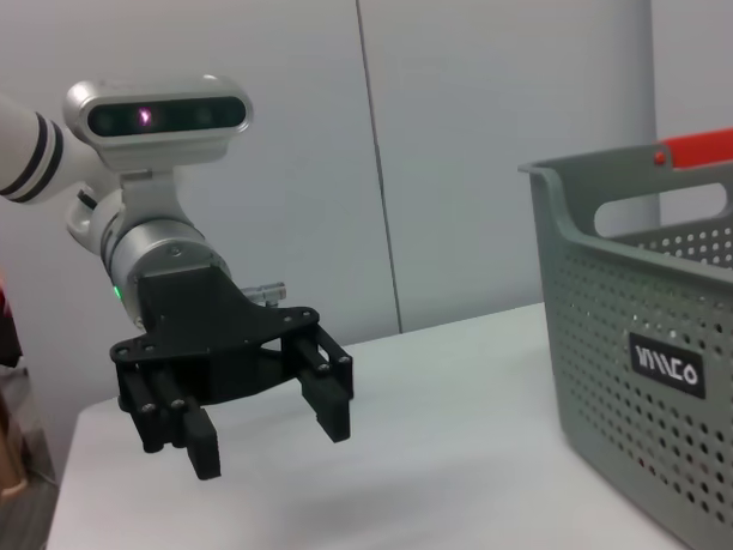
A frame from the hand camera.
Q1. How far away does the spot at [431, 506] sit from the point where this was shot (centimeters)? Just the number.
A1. 44.7

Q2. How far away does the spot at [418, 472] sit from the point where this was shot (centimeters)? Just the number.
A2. 49.0

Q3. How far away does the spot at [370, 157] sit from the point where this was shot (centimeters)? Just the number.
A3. 80.5

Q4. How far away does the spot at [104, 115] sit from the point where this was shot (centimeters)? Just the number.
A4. 36.6

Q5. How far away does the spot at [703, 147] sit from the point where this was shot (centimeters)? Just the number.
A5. 54.0

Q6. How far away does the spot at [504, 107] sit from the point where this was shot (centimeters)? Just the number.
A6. 83.1

